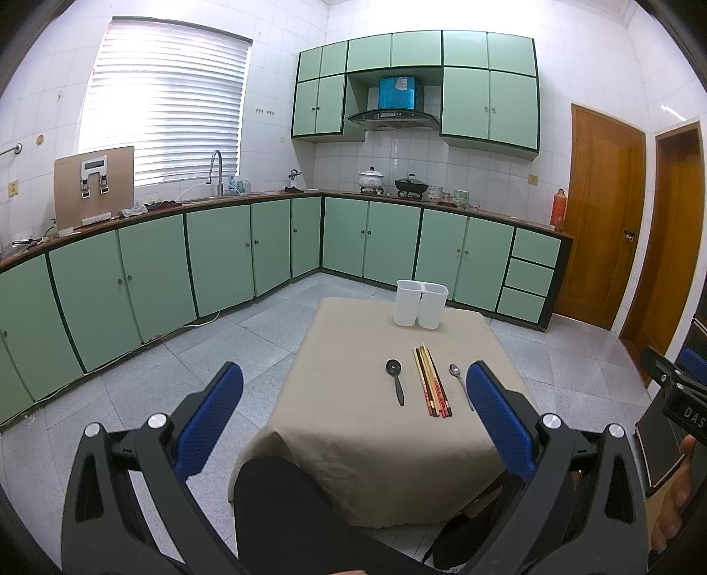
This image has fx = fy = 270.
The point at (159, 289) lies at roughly 50.2 inches from the camera.
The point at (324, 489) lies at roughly 17.8 inches from the camera.
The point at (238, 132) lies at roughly 76.9 inches from the camera.
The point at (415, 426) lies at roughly 18.0 inches from the camera.
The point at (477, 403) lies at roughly 4.2 inches from the camera.
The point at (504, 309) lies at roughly 75.3 inches from the camera.
